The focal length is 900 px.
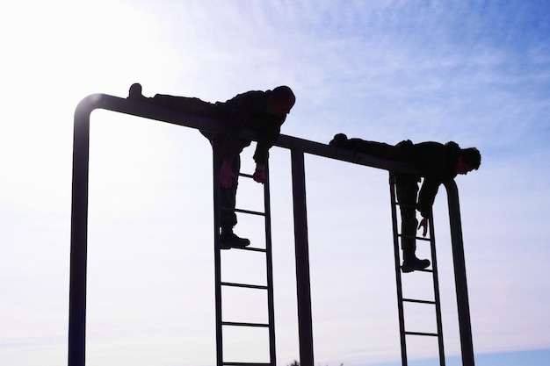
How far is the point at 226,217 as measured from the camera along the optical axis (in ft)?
26.1

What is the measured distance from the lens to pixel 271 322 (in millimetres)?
7797

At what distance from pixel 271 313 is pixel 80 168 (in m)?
2.15

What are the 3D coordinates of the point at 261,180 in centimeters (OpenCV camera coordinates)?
(-12, -2, 808)

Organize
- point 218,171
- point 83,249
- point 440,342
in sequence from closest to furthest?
point 83,249, point 218,171, point 440,342

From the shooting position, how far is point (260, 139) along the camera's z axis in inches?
321

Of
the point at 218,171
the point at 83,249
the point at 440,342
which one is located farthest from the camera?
the point at 440,342

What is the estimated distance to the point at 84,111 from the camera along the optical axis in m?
7.05

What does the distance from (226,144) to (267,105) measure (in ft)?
1.83

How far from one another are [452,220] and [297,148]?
2296 mm

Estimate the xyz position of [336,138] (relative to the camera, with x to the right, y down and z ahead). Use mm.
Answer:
(618, -454, 9125)

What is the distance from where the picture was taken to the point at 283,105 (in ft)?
26.6

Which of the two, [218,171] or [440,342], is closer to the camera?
[218,171]

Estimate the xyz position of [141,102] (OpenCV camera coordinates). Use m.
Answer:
(-1.11, -0.67, 7.52)

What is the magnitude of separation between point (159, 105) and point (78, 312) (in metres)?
2.01

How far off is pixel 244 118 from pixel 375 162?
1.94 metres

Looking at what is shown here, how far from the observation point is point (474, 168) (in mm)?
9914

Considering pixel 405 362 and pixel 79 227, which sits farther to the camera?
pixel 405 362

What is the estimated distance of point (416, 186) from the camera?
32.0 feet

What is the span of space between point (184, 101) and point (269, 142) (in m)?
0.88

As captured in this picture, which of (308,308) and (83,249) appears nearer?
(83,249)

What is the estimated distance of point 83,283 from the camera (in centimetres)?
656

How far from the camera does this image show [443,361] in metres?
9.44
